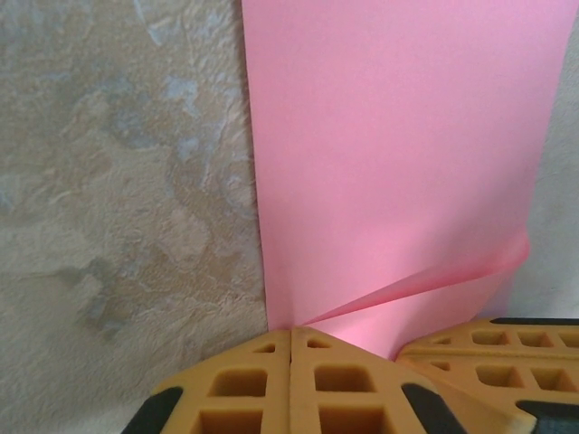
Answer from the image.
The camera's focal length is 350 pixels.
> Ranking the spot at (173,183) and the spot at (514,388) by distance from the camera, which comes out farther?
Checking the spot at (173,183) against the spot at (514,388), the farther from the camera turns out to be the spot at (514,388).
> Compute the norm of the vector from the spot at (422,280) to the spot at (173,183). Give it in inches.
The segment joining the spot at (422,280) and the spot at (173,183) has a length of 3.1 inches.
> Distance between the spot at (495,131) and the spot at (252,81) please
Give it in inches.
Going straight from the spot at (495,131) to the spot at (252,81) covers 2.9 inches.
